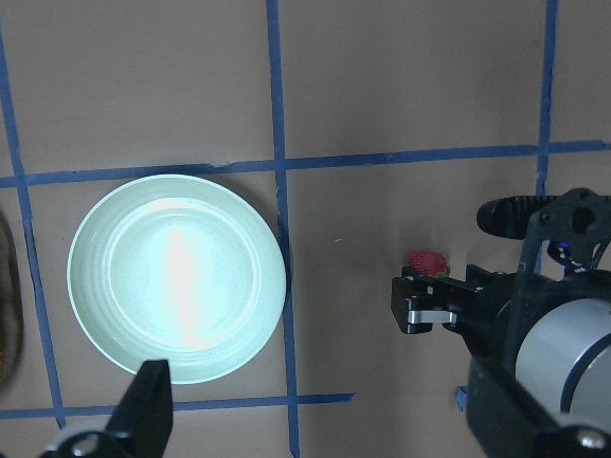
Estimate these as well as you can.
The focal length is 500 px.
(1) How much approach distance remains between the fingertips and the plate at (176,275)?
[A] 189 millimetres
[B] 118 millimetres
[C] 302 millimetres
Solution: C
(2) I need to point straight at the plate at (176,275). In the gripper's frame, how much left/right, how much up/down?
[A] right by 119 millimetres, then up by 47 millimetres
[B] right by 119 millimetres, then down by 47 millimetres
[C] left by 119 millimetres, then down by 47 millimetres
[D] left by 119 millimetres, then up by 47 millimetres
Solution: C
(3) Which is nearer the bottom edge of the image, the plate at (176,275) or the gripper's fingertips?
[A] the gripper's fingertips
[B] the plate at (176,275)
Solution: A
